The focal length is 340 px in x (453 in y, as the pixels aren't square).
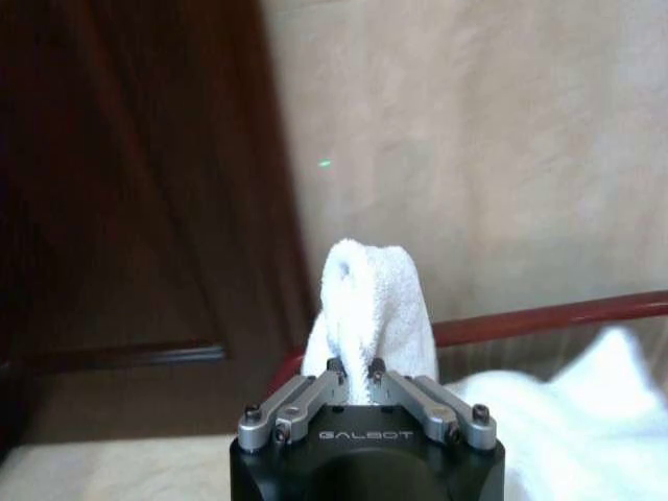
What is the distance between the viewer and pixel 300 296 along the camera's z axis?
0.378m

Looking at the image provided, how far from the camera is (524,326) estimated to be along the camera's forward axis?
33.1 centimetres

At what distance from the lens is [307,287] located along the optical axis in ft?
1.230

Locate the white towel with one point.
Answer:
(367, 302)
